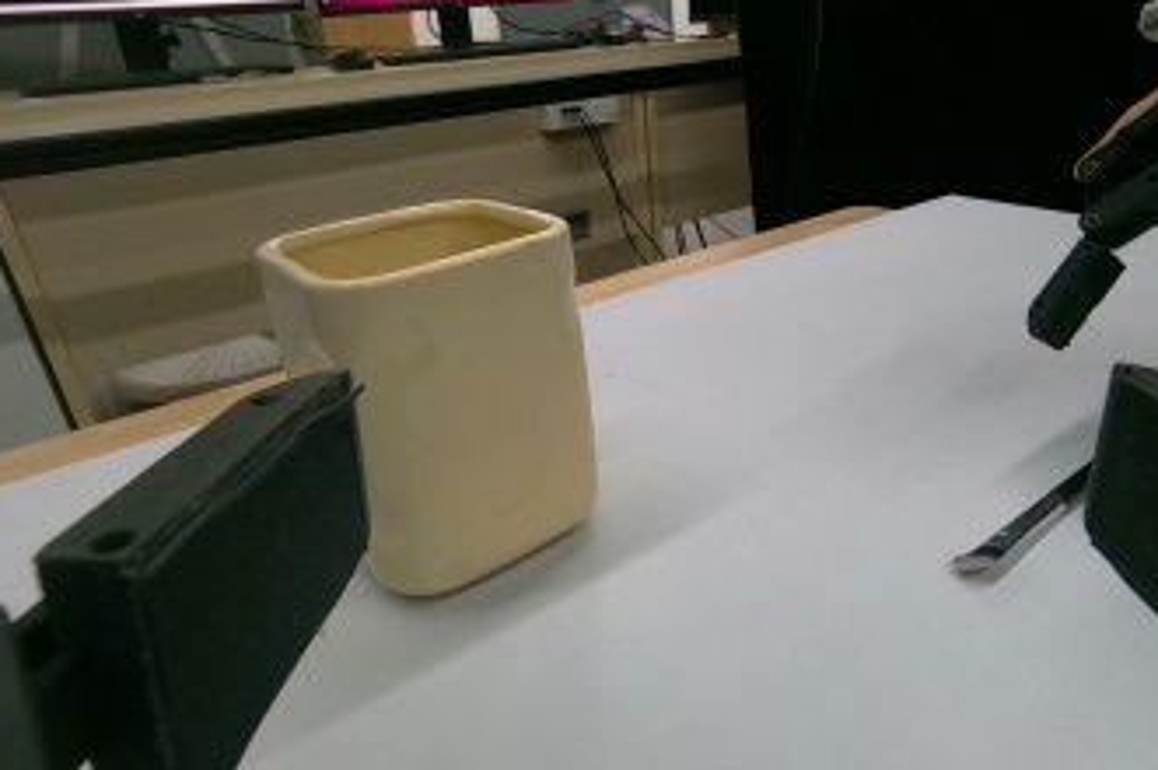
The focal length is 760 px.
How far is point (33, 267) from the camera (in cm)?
115.9
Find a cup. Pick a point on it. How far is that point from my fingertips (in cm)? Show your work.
Where the fingertips would meet: pixel (709, 400), depth: about 11.4 cm
Cup: pixel (418, 295), depth: about 20.6 cm
Forward = object depth - fingertip depth = 20.6 - 11.4 = 9.2 cm
Right of the fingertips: about -7.1 cm
Down from the fingertips: about -2.2 cm
Distance = sqrt(forward^2 + right^2 + down^2) = sqrt(9.2^2 + (-7.1)^2 + (-2.2)^2) = 11.8 cm
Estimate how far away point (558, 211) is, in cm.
169.4
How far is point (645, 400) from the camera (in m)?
0.368
